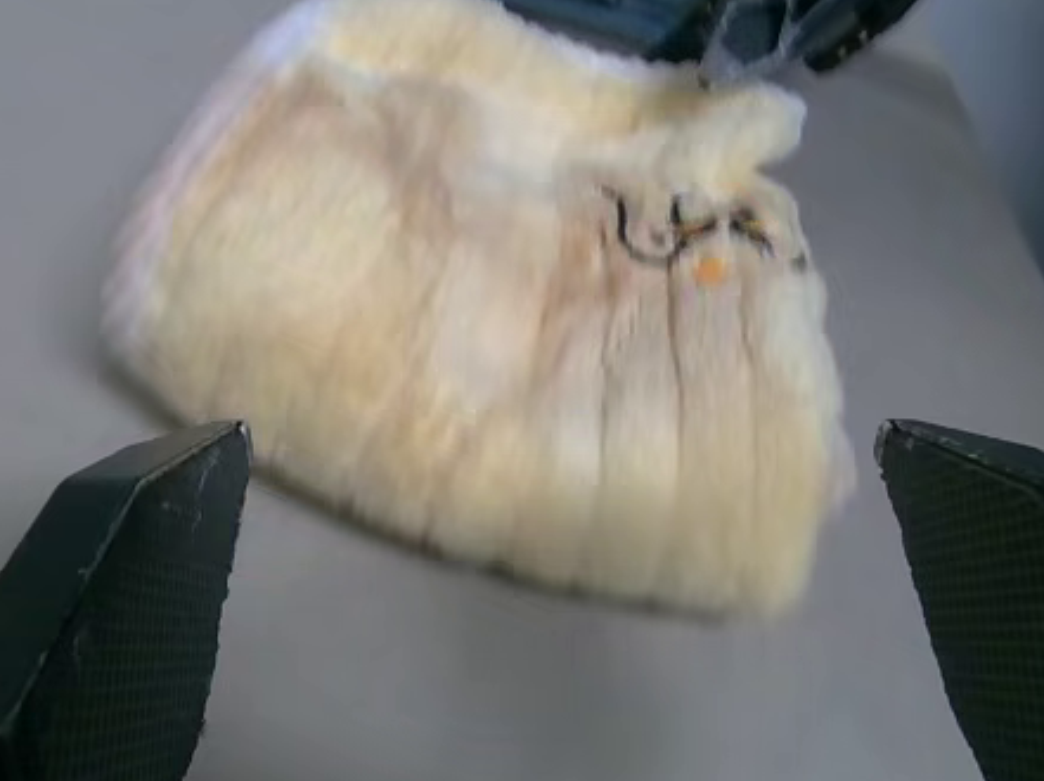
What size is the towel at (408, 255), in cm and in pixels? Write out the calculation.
Real size ~ 12.7 cm
Opposite edges: (156, 172), (840, 398)
Size in pixels = sqrt((840 - 156)**2 + (398 - 172)**2) = 720 px
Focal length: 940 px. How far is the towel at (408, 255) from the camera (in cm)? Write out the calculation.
Distance = focal length * real size / size in pixels = 940 * 12.7 / 720 = 16.6 cm
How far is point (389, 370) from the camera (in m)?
0.15
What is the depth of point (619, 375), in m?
0.16
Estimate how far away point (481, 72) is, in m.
0.22
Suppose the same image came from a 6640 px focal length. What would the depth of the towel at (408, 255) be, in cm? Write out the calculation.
Distance = focal length * real size / size in pixels = 6640 * 12.7 / 720 = 117.1 cm
